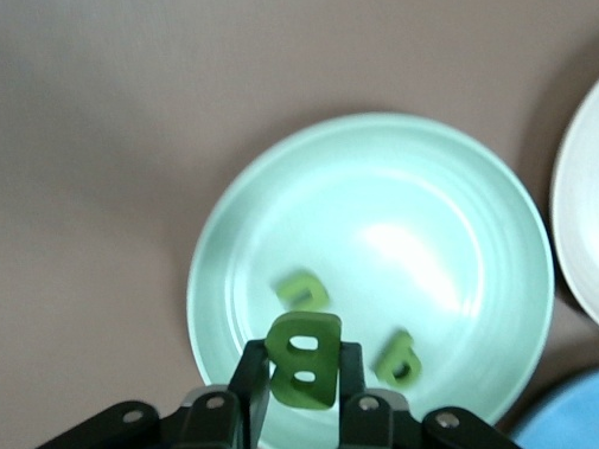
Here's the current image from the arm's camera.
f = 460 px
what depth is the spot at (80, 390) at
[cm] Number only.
26.6
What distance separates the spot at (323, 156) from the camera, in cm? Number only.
23.9
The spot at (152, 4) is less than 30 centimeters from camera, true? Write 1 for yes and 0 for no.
1
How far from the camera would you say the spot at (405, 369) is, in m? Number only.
0.271
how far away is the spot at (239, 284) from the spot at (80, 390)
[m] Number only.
0.108
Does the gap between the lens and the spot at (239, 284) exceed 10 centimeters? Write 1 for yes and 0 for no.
1
